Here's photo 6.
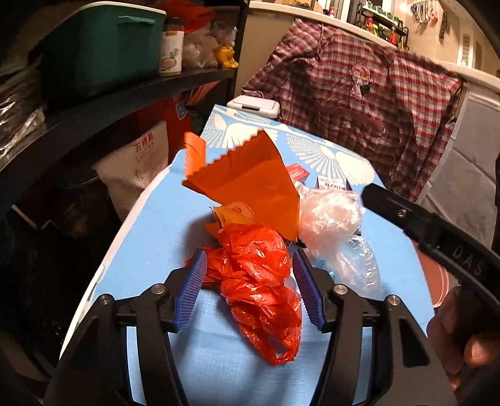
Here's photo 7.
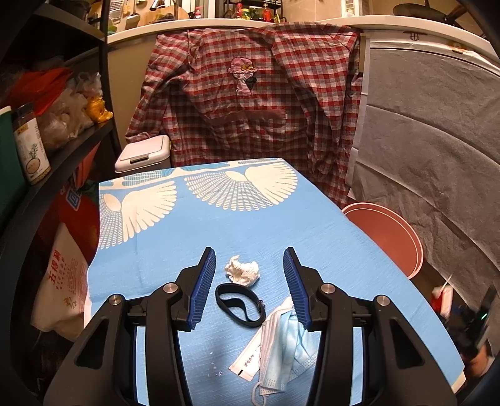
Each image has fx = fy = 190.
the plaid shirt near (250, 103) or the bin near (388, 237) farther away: The plaid shirt.
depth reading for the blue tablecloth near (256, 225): 0.335 m.
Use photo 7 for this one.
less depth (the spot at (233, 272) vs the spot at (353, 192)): The spot at (233, 272).
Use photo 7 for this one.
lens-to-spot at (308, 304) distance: 0.071 m.
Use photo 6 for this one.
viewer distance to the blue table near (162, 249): 0.201 m.
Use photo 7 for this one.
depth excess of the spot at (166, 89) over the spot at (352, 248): 0.297 m.
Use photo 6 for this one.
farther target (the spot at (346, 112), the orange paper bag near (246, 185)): The spot at (346, 112).
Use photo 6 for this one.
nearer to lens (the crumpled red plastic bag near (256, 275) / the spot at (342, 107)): The crumpled red plastic bag near (256, 275).
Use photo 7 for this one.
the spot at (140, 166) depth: 0.516 m.
